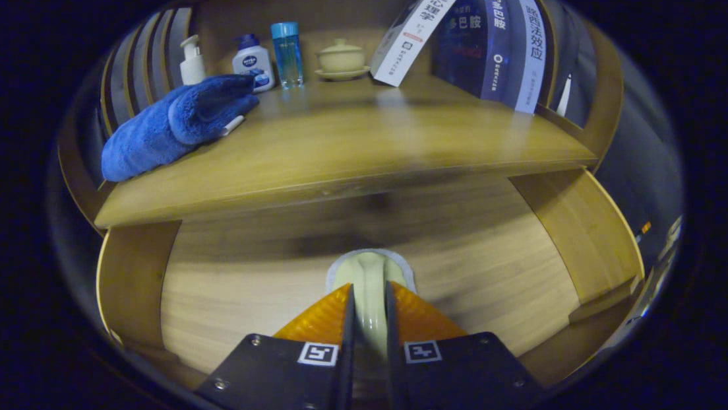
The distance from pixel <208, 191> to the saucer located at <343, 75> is 261 mm.
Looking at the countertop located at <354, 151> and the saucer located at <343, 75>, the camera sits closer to the countertop.
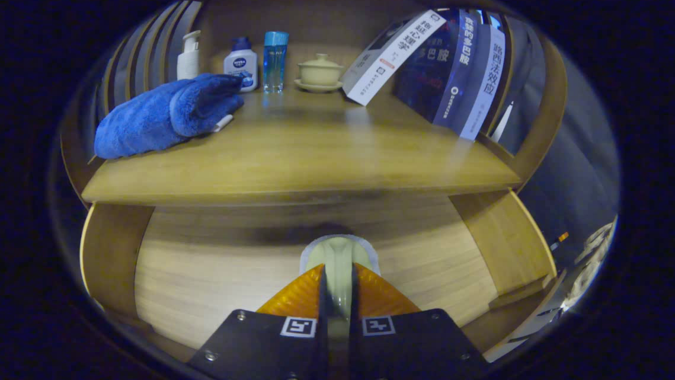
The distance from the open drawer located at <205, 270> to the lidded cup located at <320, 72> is 351 mm.
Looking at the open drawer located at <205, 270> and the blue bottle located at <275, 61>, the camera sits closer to the open drawer.
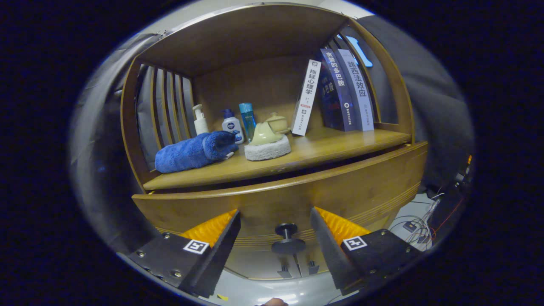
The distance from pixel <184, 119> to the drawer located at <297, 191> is 450 mm.
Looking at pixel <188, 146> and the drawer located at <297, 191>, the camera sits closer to the drawer located at <297, 191>.
